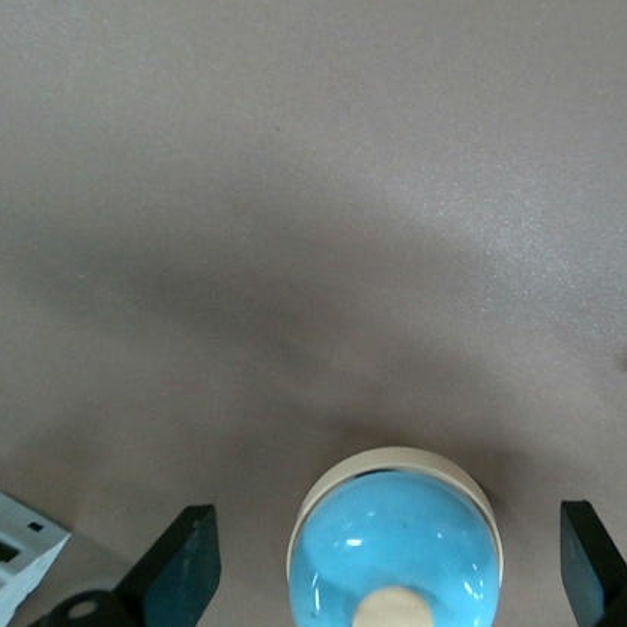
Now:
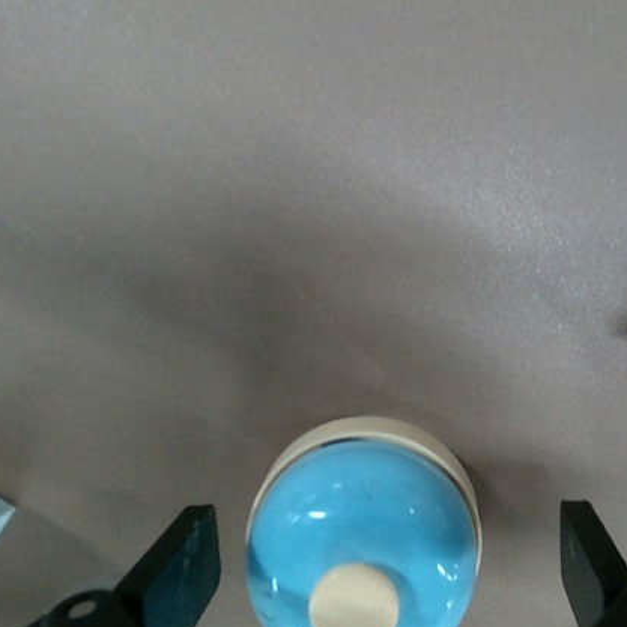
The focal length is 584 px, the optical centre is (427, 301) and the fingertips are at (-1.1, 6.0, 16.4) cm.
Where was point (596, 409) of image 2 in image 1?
[606, 438]
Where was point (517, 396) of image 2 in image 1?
[533, 425]
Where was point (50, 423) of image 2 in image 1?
[102, 453]
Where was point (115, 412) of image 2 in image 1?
[160, 441]
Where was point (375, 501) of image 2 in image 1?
[406, 528]
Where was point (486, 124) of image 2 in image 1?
[492, 158]
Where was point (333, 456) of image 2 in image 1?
[366, 486]
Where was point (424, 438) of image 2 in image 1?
[449, 467]
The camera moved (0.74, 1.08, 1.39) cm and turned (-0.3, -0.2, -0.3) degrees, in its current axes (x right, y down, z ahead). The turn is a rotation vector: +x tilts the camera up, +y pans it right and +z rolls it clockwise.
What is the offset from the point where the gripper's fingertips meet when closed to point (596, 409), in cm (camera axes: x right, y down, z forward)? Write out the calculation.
Match in image 1: (606, 438)
Lens distortion: small
With the camera's turn undone = (606, 438) rotated by (0.3, 0.2, 0.3) degrees = (607, 436)
Shift in y = 436 - 409 = 27 px
Pixels from centre = 436 - 301 = 135 px
Depth = (focal length * move down - pixels from centre * move ahead) / shift = (584 * 1.08 - 135 * 1.39) / 27 = (630.72 - 187.65) / 27 = 443.07 / 27 = 16.4 cm
Right of the camera = (x - centre x) * depth / focal length = (596 - 427) * 16.4 / 584 = 4.7 cm
Down from the camera = (y - centre y) * depth / focal length = (409 - 301) * 16.4 / 584 = 3.0 cm
From the fingertips = (right, down, depth) - fingertips = (4.7, 3.0, 16.4) - (-1.1, 6.0, 16.4) = (5.8, -3.0, 0.0) cm
Would closing now pinch that exact spot? no
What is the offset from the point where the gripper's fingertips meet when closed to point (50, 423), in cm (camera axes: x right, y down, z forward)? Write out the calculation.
Match in image 1: (102, 453)
Lens distortion: small
With the camera's turn undone = (102, 453) rotated by (0.3, 0.2, 0.3) degrees = (104, 448)
Shift in x = 104 - 50 = 54 px
Pixels from centre = 104 - 427 = -323 px
Depth = (focal length * move right - pixels from centre * move ahead) / shift = (584 * 0.74 - (-323) * 1.39) / 54 = (432.16 - (-448.97)) / 54 = 881.13 / 54 = 16.3 cm
Right of the camera ≈ -10.7 cm
Down from the camera ≈ 3.4 cm
From the fingertips = (right, down, depth) - fingertips = (-10.7, 3.4, 16.3) - (-1.1, 6.0, 16.4) = (-9.6, -2.6, -0.1) cm
Would closing now pinch that exact spot? no
